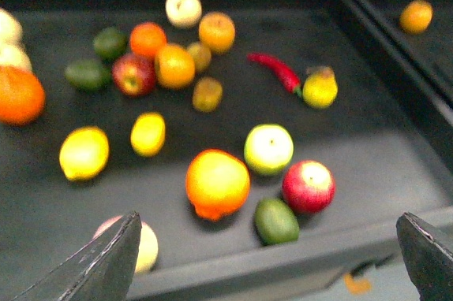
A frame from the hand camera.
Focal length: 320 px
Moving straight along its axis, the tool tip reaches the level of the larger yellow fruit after 0.33 meters.
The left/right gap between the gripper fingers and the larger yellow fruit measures 0.24 meters to the left.
